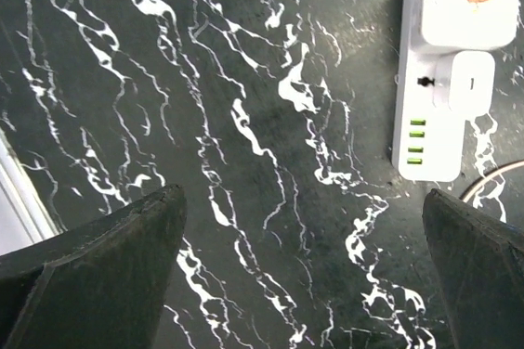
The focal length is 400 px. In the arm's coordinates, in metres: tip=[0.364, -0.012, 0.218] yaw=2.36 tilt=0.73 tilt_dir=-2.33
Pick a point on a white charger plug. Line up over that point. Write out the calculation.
White charger plug: pixel (460, 13)
Going straight down, the gripper lands at: (310, 135)
Error right in the image ≈ 0.092 m
Error up in the image ≈ 0.085 m
Image right, in the arm's axes = (cos(yaw), sin(yaw)) = (cos(2.36), sin(2.36)) = (-0.710, 0.704)
Image up, in the arm's axes = (-sin(yaw), cos(yaw)) = (-0.704, -0.710)
Move = error right × image right + error up × image up = 0.092 × (-0.710, 0.704) + 0.085 × (-0.704, -0.710) = (-0.125, 0.004) m
New position = tip + move = (0.364, -0.012) + (-0.125, 0.004) = (0.239, -0.008) m
Length of the move = √((-0.125)² + 0.004²) = 0.125 m
Lined up to begin with (within 0.02 m)? 0.125 ≥ 0.02, so no
